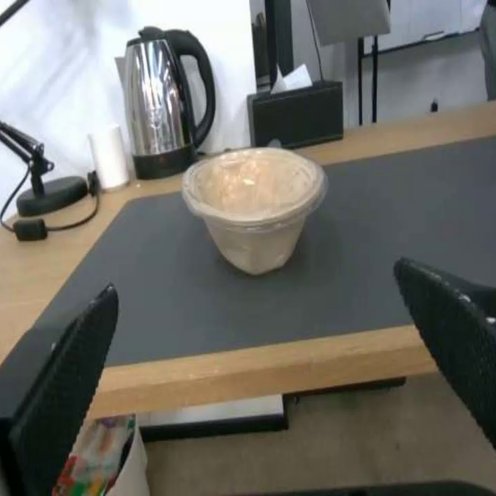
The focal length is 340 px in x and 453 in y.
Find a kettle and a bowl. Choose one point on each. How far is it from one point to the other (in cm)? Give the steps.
Kettle: at (165, 135), depth ≈ 71.5 cm
Bowl: at (255, 195), depth ≈ 41.8 cm
Gap across the image ≈ 21.7 cm
Depth gap = 71.5 - 41.8 = 29.7 cm
Total distance = sqrt(gap across the image^2 + depth gap^2) = sqrt(21.7^2 + 29.7^2) = 36.8 cm
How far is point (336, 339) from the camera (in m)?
0.242
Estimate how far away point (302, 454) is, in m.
1.139
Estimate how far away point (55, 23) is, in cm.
78.1
